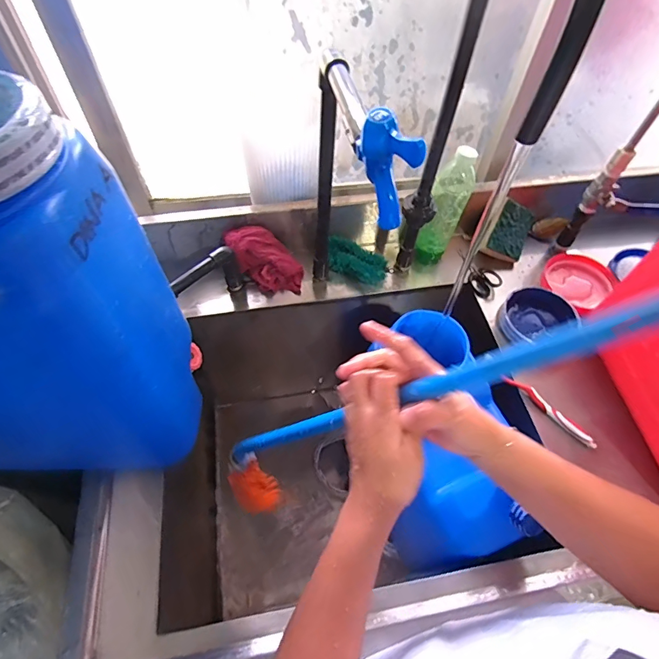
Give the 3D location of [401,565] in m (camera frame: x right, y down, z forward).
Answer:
(0.136, 0.448, 0.792)

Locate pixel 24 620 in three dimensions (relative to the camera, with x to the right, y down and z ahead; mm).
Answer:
(-392, 374, 538)

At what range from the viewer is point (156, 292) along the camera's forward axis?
0.40 m

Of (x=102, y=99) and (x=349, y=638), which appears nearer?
(x=349, y=638)

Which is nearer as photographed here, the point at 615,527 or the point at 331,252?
the point at 615,527

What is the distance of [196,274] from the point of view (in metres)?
0.62

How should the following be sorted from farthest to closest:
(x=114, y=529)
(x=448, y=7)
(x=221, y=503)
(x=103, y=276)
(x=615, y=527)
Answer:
(x=221, y=503), (x=448, y=7), (x=114, y=529), (x=615, y=527), (x=103, y=276)

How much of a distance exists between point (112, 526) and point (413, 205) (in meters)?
0.59

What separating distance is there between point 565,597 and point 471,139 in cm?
73.7

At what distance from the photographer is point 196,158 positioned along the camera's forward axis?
0.76m

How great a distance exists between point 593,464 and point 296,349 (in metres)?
0.69

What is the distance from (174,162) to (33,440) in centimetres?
52.0

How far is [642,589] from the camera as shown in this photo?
33.9 centimetres

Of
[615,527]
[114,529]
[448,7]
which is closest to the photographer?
[615,527]

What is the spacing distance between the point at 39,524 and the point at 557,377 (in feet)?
2.47

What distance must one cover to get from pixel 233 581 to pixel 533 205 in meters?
0.89

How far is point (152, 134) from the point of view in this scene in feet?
2.34

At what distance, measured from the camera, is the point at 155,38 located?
23.73 inches

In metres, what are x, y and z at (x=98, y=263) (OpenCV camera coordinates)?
(-0.167, -0.048, 0.304)

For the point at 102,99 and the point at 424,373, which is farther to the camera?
the point at 102,99

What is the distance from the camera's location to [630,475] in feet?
1.87

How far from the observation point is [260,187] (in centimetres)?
68.3

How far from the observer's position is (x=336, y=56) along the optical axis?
0.43 metres
